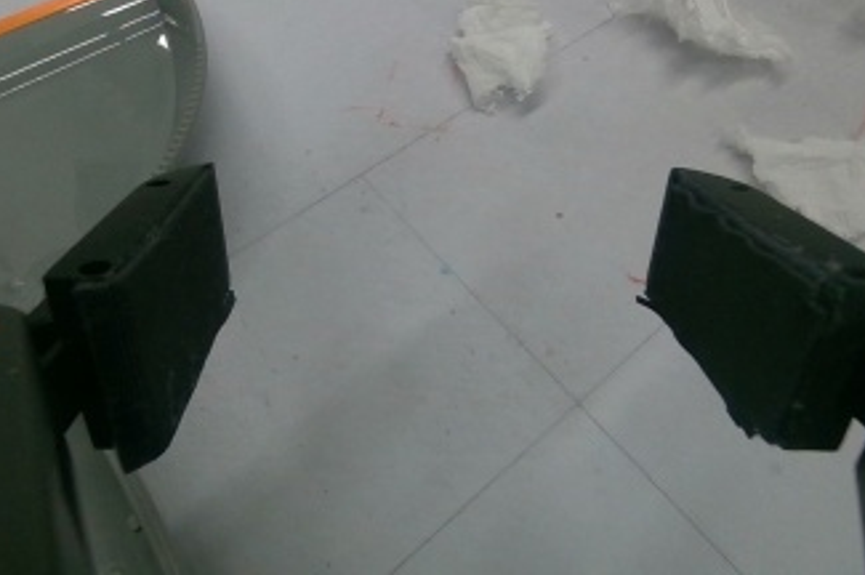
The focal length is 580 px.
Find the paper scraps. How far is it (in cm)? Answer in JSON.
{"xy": [504, 46], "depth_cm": 20.2}
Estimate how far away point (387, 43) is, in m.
0.21
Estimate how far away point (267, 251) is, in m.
0.17
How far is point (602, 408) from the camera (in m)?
0.15
